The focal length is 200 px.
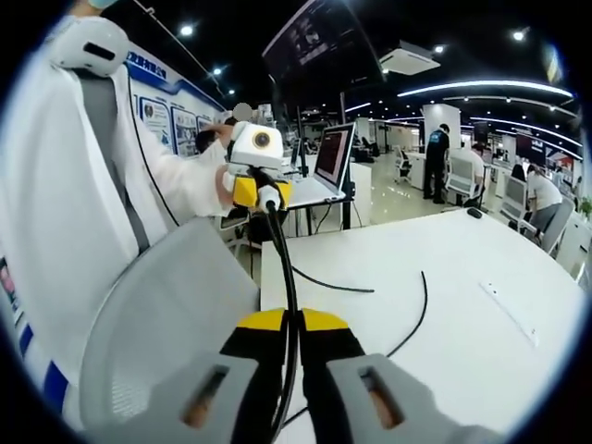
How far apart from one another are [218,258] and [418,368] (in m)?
0.444

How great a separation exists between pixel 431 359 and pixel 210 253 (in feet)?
1.557

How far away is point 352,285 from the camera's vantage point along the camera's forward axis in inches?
17.64

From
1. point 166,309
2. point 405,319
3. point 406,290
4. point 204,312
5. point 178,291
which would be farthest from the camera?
point 406,290

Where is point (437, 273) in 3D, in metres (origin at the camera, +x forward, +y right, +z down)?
(0.423, 0.394, 0.142)

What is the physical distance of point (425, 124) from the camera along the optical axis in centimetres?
443.4

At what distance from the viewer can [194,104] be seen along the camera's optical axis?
250.6 centimetres

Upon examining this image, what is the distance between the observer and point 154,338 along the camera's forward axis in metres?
0.171

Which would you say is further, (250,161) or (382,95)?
(382,95)

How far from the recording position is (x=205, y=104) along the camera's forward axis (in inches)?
115.43

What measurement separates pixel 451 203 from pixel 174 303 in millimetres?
3732

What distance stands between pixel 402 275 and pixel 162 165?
0.629m

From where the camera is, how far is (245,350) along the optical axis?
0.064 meters

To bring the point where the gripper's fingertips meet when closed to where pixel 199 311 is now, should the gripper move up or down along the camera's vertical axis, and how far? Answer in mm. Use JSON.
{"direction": "down", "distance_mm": 87}

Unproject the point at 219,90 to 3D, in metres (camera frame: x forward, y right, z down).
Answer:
(3.300, -1.680, -2.903)

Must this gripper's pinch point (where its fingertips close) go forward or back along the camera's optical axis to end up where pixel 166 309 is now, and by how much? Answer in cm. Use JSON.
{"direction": "forward", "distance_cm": 8.8}

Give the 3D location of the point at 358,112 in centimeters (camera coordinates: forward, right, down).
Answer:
(463.2, 174.1, -308.9)

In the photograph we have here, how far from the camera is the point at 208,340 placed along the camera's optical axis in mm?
257

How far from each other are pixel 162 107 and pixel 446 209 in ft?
14.307

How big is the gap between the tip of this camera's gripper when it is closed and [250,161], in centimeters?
21.1

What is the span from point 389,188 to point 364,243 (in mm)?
3771

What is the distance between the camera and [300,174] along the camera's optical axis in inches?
59.14

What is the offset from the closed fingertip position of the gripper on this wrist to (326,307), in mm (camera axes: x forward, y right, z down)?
(269, 61, 125)

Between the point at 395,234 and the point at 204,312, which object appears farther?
the point at 395,234

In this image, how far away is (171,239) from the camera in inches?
11.02

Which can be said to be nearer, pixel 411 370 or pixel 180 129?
pixel 411 370

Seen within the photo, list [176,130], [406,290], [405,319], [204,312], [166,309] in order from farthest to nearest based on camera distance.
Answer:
[176,130] > [406,290] > [405,319] > [204,312] > [166,309]
